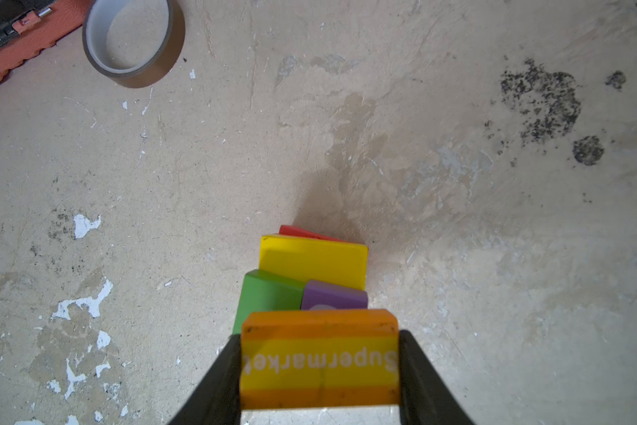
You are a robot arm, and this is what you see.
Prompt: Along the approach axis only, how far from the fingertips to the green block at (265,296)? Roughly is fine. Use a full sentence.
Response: The forward offset of the green block at (265,296) from the gripper's fingertips along the gripper's pointing direction is 26 mm.

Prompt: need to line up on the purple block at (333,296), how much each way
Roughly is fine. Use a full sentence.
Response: The alignment correction needed for the purple block at (333,296) in the tool frame is 10 mm right and 6 mm up.

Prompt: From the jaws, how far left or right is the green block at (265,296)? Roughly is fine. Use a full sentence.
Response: The left/right displacement of the green block at (265,296) relative to the tool tip is 22 mm left.

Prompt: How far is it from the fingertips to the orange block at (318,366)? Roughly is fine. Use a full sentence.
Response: The Euclidean distance from the gripper fingertips to the orange block at (318,366) is 22 mm.

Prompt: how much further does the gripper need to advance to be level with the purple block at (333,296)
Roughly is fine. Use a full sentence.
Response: Along the gripper's pointing direction, the purple block at (333,296) lies ahead of the fingertips by 21 mm.

